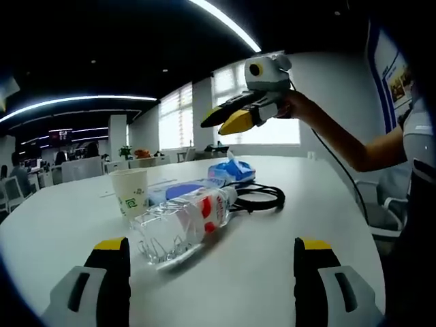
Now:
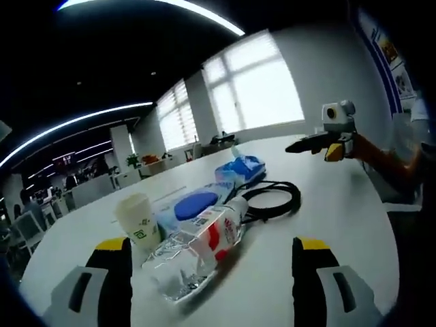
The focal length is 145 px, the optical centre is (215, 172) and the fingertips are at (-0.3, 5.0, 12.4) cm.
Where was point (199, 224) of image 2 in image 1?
[194, 195]
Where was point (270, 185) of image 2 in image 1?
[259, 188]
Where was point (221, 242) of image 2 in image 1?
[211, 215]
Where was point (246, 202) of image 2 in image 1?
[235, 194]
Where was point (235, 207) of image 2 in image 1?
[227, 192]
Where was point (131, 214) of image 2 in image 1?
[127, 181]
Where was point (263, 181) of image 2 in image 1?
[253, 184]
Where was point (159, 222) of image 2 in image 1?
[151, 198]
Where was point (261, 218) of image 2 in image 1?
[246, 209]
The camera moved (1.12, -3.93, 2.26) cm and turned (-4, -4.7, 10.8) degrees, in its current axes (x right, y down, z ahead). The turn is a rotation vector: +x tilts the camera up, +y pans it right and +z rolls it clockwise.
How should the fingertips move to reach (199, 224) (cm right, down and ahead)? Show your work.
Same point in image 1: (194, 195)
Lens distortion: small
With the camera's turn undone = (194, 195) rotated by (4, 4.7, -10.8) degrees = (210, 187)
Parallax in y = 187 - 224 = -37 px
Pixels from centre = 187 - 172 = 15 px
Depth = (focal length · move down - pixels from centre · move ahead) / parallax = (145 · (-3.93) - 15 · 2.26) / (-37) = (-569.85 - 33.9) / (-37) = -603.75 / (-37) = 16.3 cm
Right of the camera ≈ -1.8 cm
Down from the camera ≈ 6.2 cm
Offset = (right, down, depth) - fingertips = (-1.8, 6.2, 16.3) - (-0.3, 5.0, 12.4) = (-1.5, 1.2, 3.9) cm
Is that point where the fingertips would close? no
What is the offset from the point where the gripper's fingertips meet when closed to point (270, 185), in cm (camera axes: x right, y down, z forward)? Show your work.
Same point in image 1: (259, 188)
Lens distortion: too large to triangulate
Depth by eye ≈ 32.2 cm
Right of the camera ≈ 13.1 cm
Down from the camera ≈ 3.1 cm
Offset = (right, down, depth) - fingertips = (13.1, 3.1, 32.2) - (-0.3, 5.0, 12.4) = (13.4, -1.9, 19.8) cm
Is that point where the fingertips would close? no
